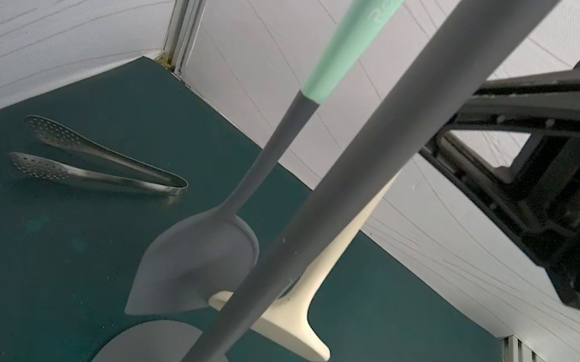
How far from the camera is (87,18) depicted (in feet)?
1.50

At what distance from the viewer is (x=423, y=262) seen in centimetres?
60.6

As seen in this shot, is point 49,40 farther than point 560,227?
Yes

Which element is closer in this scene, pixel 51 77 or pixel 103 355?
pixel 103 355

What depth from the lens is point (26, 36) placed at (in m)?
0.40

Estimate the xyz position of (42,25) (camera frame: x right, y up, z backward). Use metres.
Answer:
(-0.267, 0.156, -0.414)

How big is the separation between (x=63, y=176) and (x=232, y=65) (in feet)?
0.99

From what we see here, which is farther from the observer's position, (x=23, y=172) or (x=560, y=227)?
(x=23, y=172)

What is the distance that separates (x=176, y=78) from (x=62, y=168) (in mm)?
248

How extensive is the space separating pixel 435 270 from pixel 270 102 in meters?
0.37

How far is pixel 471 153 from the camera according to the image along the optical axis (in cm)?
13.9

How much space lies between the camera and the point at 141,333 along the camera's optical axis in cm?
34.4

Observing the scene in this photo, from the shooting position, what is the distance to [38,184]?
1.276 ft

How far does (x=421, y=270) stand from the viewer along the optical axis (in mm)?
621

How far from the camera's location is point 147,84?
0.55 metres

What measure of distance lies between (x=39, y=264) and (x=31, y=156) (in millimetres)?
105

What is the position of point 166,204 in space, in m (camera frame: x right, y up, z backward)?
(-0.146, -0.027, -0.443)

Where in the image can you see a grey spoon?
(196, 270)
